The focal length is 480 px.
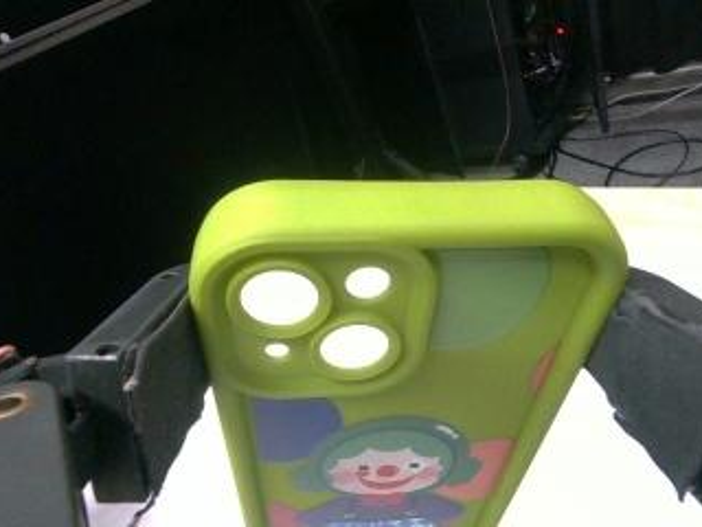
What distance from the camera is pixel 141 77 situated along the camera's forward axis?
1093mm

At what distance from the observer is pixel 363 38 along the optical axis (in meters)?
1.495

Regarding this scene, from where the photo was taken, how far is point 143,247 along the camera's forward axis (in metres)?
1.131

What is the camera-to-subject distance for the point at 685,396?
7.0 centimetres

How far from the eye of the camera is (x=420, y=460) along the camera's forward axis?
0.363ft

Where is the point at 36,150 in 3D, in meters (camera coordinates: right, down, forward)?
(-0.631, -0.226, 0.951)

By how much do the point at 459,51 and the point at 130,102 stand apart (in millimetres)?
963

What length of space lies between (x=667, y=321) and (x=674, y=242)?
0.357 m

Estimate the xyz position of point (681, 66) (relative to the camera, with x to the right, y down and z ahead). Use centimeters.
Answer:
(127.3, -75.7, 181.7)

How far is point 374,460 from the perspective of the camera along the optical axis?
10.9 centimetres

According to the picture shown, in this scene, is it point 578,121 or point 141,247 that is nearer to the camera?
point 141,247

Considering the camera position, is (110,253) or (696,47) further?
(696,47)

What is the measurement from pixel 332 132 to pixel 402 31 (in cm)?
38.1

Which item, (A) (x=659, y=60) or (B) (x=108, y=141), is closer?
(B) (x=108, y=141)

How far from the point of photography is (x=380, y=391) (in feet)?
0.304

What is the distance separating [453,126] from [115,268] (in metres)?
1.160

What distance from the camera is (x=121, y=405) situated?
65 millimetres
